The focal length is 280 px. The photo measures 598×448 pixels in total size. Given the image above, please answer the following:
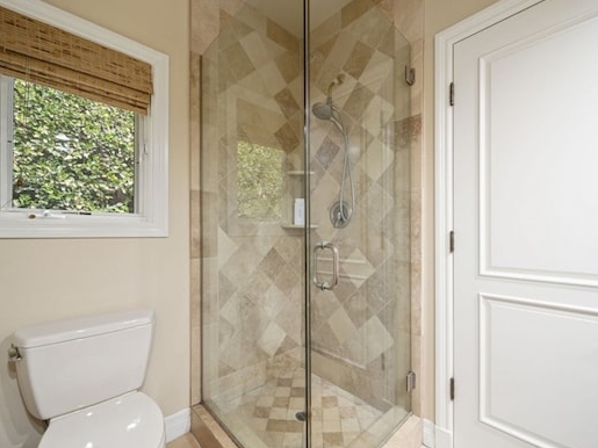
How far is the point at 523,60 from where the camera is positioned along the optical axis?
1.21 metres

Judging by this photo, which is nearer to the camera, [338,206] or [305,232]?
[305,232]

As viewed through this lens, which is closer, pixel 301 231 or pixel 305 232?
pixel 305 232

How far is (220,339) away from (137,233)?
749 mm

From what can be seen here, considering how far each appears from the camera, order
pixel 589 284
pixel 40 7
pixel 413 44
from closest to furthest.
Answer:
pixel 589 284, pixel 40 7, pixel 413 44

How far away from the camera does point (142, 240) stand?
153cm

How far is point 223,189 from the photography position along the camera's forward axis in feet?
5.43

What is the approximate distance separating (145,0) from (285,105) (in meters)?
0.90

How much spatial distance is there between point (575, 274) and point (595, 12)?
1009 millimetres

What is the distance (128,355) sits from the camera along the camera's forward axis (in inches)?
50.7

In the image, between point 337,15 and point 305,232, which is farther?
point 337,15

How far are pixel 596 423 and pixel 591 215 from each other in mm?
811

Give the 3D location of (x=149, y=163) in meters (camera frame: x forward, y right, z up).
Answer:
(1.59, -0.80, 0.33)

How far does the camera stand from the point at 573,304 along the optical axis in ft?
3.52

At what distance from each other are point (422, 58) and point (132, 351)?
2073 millimetres

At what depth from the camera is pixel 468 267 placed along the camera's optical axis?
1.36m

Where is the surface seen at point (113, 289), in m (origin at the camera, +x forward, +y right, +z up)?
(1.43, -0.91, -0.33)

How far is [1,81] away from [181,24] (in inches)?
35.8

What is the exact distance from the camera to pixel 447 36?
4.75 ft

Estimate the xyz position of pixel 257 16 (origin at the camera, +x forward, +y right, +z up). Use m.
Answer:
(1.70, -0.24, 1.20)

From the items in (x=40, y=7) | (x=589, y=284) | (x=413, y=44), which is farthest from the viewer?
(x=413, y=44)

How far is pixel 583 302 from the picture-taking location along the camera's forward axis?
105cm

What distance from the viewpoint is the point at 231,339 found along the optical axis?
1.68 m
